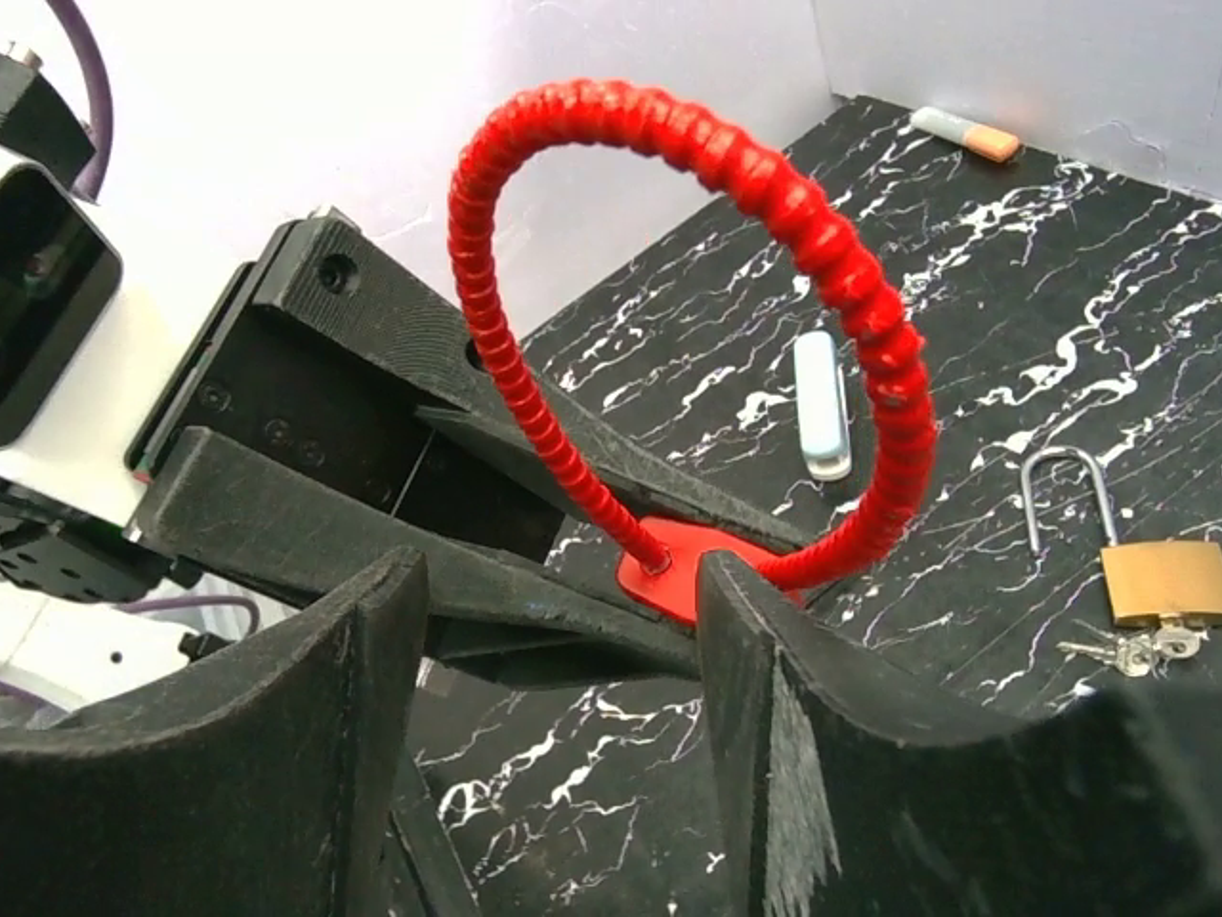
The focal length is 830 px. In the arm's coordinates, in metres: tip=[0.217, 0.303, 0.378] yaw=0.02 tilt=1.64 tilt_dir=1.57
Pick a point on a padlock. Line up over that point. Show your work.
Padlock: at (1169, 583)
Spot straight below the gripper: (589, 609)
Offset right in the picture ≈ 0.203 m
Offset up in the picture ≈ 0.165 m
Picture right, in the arm's axes = (cos(yaw), sin(yaw)) = (cos(0.02), sin(0.02)) = (1.000, 0.020)
Picture up, in the arm's axes = (-sin(yaw), cos(yaw)) = (-0.020, 1.000)
Move = offset right · picture right + offset up · picture up = 0.203 · (1.000, 0.020) + 0.165 · (-0.020, 1.000) = (0.200, 0.169) m
Goal = tip + move = (0.217, 0.303) + (0.200, 0.169) = (0.417, 0.472) m
Length of the move = √(0.200² + 0.169²) = 0.262 m
Already lined up (within 0.02 m)? 0.262 ≥ 0.02, so no
